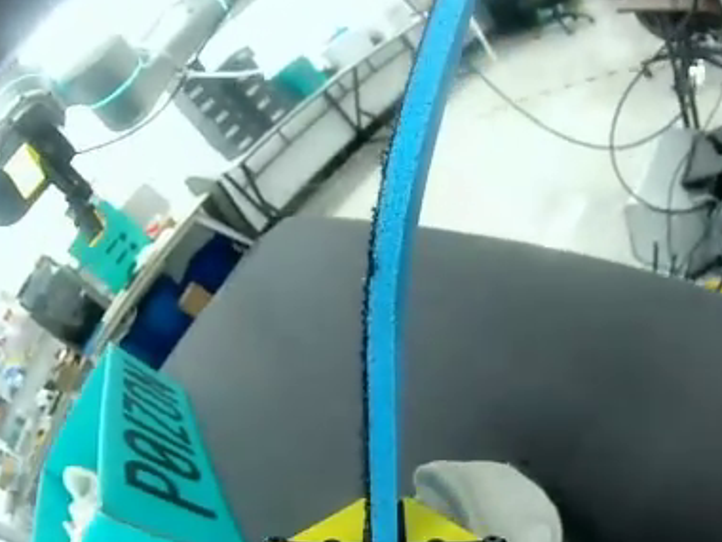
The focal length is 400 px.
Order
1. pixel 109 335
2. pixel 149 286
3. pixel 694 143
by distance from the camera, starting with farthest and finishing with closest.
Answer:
pixel 149 286 → pixel 109 335 → pixel 694 143

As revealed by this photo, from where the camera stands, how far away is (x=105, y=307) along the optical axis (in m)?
2.20

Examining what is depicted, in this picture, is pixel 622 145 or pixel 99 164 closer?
pixel 622 145

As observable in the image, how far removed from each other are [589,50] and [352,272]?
3198 mm

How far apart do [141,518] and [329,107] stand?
11.279 ft

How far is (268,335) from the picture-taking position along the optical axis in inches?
21.74

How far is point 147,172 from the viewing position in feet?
8.60

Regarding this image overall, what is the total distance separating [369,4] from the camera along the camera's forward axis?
2.99 m

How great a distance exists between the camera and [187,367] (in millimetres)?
676

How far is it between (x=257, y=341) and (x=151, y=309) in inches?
84.98

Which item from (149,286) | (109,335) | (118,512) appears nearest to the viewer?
(118,512)

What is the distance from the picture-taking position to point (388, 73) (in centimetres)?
348.3

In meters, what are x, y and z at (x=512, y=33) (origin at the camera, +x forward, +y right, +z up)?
(3.588, 1.529, 2.663)

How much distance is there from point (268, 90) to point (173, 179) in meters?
0.95

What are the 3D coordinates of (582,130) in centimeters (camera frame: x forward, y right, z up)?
(180.9, 113.2, 80.0)

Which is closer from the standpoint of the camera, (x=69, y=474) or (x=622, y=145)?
(x=69, y=474)

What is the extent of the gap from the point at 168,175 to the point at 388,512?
10.188 ft

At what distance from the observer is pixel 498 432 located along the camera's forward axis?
25.1cm

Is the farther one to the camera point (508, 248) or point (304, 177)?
point (304, 177)

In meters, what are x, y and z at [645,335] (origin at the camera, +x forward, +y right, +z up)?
(0.228, 0.198, -0.036)

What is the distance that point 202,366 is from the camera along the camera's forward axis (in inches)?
25.00

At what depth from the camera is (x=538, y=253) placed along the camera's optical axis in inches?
13.73

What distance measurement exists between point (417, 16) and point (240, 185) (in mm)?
2212
